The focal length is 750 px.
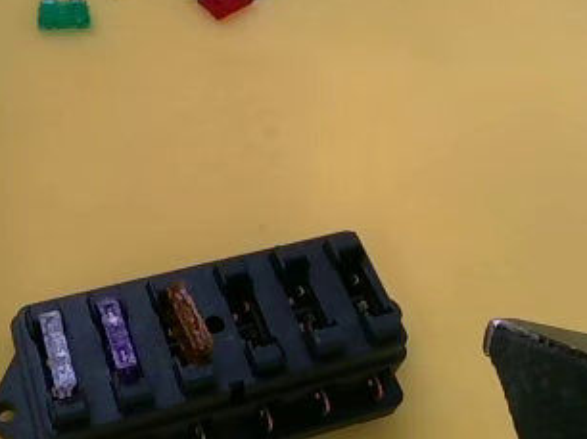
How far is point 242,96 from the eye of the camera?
260 mm

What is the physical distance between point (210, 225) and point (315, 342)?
0.067 metres

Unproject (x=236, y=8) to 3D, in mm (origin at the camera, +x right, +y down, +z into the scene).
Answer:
(-22, -77, 283)

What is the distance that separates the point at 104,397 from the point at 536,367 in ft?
0.315

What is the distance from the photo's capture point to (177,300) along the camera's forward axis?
171mm

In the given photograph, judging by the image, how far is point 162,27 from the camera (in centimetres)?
27.2

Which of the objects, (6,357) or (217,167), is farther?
(217,167)

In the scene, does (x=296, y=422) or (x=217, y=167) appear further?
(x=217, y=167)

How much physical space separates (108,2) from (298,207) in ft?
0.354

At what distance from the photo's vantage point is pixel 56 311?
0.170 metres

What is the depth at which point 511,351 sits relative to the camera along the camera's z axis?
0.346 ft

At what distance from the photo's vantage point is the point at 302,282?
0.189 meters

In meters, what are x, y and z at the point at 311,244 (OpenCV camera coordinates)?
(0.004, 0.007, 0.196)

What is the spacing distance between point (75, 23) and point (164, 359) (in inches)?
5.76

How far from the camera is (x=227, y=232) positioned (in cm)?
22.8

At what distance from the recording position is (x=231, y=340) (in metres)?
0.174

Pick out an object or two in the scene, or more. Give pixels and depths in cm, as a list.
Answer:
- green fuse [62, 12]: 26.0 cm
- black fuse box [206, 365]: 16.4 cm
